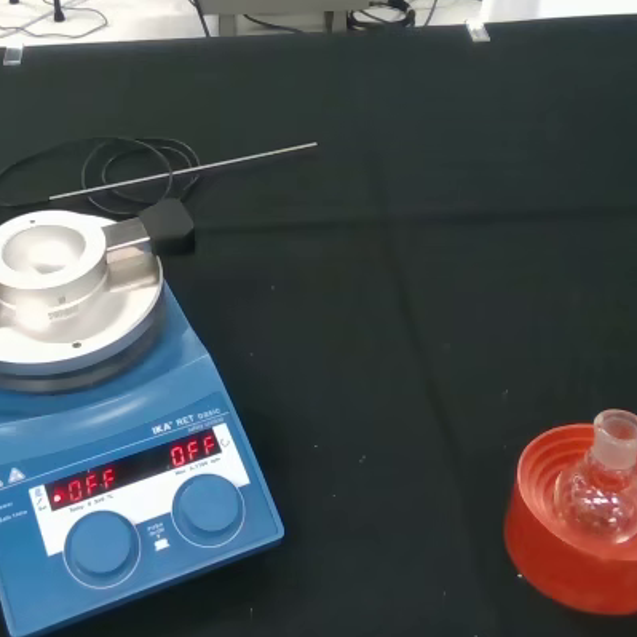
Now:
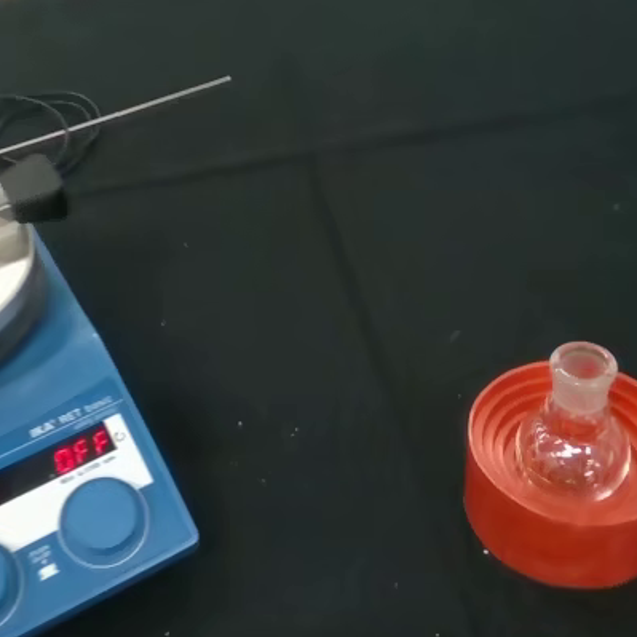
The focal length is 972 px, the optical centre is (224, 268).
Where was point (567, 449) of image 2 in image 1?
[597, 497]
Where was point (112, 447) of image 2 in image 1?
[218, 450]
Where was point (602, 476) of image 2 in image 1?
[623, 523]
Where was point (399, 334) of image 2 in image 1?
[456, 387]
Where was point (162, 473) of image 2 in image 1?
[257, 477]
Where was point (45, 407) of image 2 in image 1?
[165, 411]
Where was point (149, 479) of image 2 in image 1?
[247, 480]
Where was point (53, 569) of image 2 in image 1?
[165, 542]
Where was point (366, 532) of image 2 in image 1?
[420, 548]
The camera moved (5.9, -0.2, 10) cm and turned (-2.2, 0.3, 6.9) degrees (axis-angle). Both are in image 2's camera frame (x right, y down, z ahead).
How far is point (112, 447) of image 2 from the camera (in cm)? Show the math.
Match in image 1: (218, 450)
Lens distortion: small
Without the rotation = (218, 450) rotated by (2.2, -0.3, -6.9) degrees = (233, 411)
Parallax in x = 233 - 112 = 121 px
Pixels from centre = 233 - 224 = 9 px
Depth = (focal length * move right - pixels from centre * move ahead) / parallax = (972 * 5.9 - 9 * 10) / 121 = (5734.8 - 90) / 121 = 5644.8 / 121 = 46.7 cm
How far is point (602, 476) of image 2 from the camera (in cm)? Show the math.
Match in image 1: (623, 523)
Lens distortion: small
Without the rotation = (623, 523) rotated by (2.2, -0.3, -6.9) degrees = (639, 434)
Parallax in y = 434 - 476 = -42 px
Pixels from centre = 434 - 268 = 166 px
Depth = (focal length * move down - pixels from centre * move ahead) / parallax = (972 * (-0.2) - 166 * 10) / (-42) = (-194.4 - 1660) / (-42) = -1854.4 / (-42) = 44.2 cm
